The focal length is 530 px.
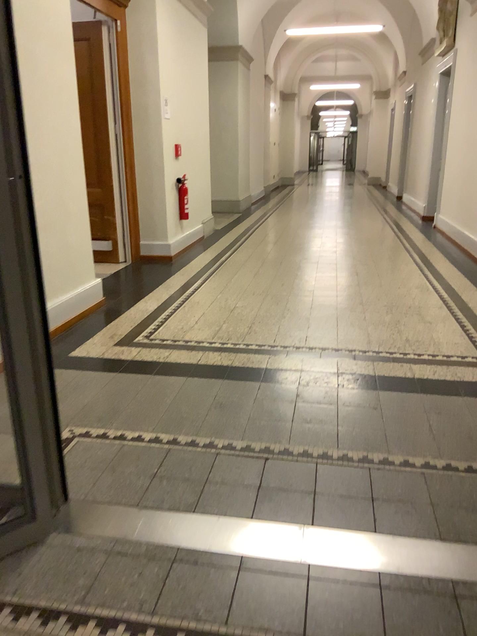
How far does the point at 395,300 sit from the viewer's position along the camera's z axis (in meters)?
4.23

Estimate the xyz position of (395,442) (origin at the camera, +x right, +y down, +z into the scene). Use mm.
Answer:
(657, 547, 2197)

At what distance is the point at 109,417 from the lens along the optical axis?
7.95 feet

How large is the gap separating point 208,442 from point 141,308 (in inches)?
80.3

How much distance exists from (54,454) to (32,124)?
2.41 metres

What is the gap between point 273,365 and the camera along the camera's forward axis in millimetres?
3012

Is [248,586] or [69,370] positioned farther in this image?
[69,370]

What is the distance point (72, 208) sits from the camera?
12.1 feet

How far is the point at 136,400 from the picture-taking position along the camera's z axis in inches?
102

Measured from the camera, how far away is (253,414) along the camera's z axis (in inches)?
95.8

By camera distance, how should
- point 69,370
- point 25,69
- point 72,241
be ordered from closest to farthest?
point 69,370
point 25,69
point 72,241

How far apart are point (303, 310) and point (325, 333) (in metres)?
0.50

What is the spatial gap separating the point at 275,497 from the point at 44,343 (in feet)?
3.11

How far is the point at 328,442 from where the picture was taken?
2201mm

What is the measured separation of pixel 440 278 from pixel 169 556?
401 cm

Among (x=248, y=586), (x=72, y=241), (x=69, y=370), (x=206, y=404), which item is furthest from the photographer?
(x=72, y=241)

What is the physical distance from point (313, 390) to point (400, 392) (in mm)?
436

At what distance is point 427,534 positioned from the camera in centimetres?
168

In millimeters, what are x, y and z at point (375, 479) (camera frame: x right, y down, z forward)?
(509, 623, 1947)

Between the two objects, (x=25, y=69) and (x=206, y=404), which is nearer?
(x=206, y=404)

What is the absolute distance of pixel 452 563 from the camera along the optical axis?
154 cm

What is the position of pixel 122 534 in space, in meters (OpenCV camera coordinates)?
(-0.37, 0.71, 1.67)
